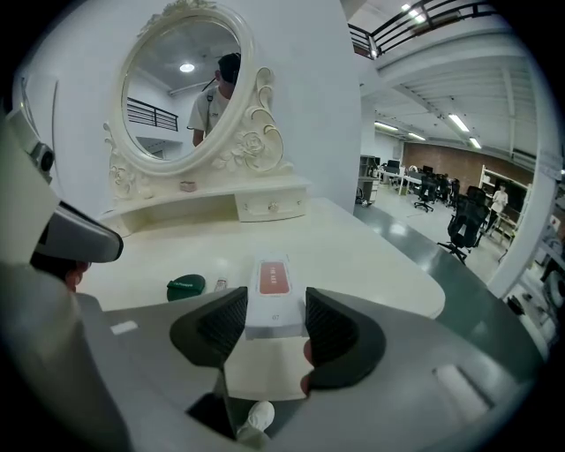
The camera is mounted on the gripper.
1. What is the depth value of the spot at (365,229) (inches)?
That's 10.2 in.
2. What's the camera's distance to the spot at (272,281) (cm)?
12.0 cm from the camera.
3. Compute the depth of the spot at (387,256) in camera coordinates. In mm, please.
The camera is 182 mm from the spot at (387,256).
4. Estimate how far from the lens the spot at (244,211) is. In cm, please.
That's 31.2 cm.
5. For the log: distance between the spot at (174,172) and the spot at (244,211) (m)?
0.266 m
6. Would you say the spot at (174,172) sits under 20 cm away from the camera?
no
